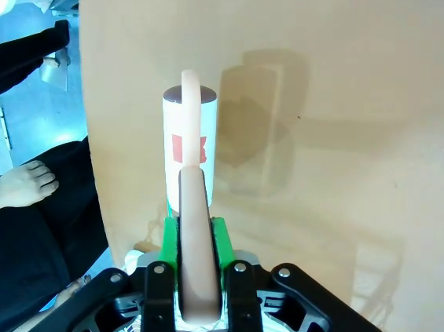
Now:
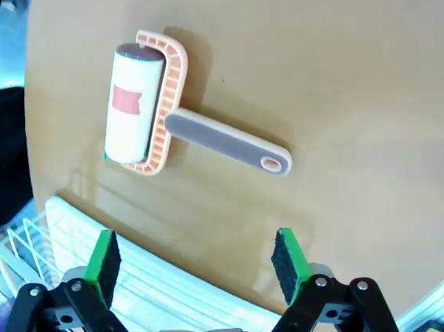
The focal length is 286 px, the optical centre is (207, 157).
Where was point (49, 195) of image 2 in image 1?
[127, 249]
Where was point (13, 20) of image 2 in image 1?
[59, 76]
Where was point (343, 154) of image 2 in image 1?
[425, 171]
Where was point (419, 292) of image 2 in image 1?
out of view
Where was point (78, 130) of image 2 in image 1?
[151, 183]
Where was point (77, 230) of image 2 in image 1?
hidden
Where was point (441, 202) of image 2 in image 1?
out of view
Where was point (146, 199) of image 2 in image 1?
hidden
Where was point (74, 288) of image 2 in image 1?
on the gripper
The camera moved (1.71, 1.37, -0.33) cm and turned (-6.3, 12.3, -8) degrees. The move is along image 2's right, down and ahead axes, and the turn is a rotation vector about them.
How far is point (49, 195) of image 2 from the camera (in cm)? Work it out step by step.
Match in image 1: (127, 249)
Lens distortion: too large to triangulate
Depth: about 41.1 cm
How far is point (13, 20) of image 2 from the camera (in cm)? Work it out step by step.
Match in image 1: (59, 76)
Lens distortion: too large to triangulate
Depth: about 123.1 cm
